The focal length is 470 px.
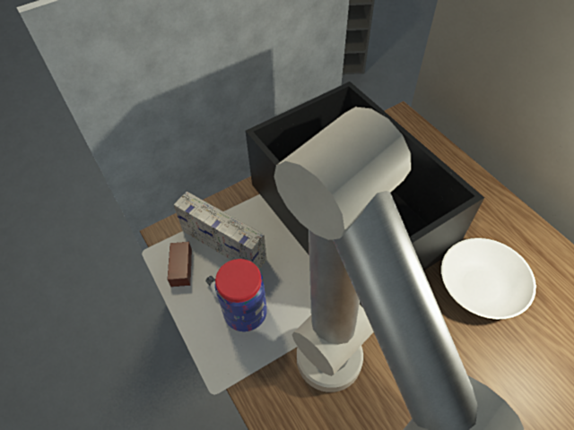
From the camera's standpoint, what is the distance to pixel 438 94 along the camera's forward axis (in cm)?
117.6

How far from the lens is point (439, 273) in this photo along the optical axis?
0.936 m

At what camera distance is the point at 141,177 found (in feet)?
4.194

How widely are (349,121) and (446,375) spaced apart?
25.1 cm

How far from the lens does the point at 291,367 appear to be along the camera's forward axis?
2.736 ft

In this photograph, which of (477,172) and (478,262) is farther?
(477,172)

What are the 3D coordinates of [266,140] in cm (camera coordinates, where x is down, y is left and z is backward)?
(-15.4, 4.2, -97.7)

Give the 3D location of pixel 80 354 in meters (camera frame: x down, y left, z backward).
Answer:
(0.509, 0.755, -1.721)

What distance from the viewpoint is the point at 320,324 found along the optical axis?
654 millimetres

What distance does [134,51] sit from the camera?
1.011m

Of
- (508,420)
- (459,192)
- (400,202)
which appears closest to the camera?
(508,420)

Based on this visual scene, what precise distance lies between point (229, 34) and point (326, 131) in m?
0.787

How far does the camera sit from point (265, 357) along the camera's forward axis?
84.4cm

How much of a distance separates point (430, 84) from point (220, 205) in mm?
604

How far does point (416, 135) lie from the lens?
3.787 ft

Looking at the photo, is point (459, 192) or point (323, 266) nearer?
point (323, 266)

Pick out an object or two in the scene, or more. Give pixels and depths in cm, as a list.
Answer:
- block [179,264]: 92.1 cm
- box [220,230]: 89.0 cm
- jar [241,295]: 76.7 cm
- bowl [488,279]: 92.3 cm

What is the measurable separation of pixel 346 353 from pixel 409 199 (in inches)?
16.95
